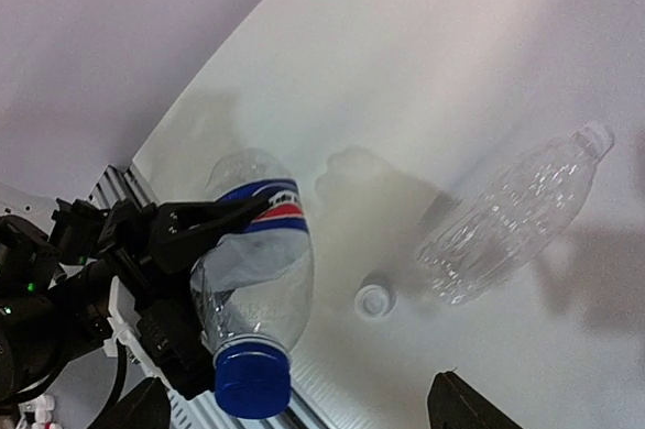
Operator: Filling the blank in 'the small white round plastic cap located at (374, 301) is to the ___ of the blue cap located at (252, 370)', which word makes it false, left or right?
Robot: left
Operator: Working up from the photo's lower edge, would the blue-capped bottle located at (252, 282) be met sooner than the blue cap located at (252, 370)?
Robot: no
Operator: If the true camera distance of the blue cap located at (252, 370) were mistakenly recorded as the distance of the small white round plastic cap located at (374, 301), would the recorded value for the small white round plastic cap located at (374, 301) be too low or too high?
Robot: too low
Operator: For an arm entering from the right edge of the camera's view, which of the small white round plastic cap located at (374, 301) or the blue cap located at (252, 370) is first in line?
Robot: the small white round plastic cap
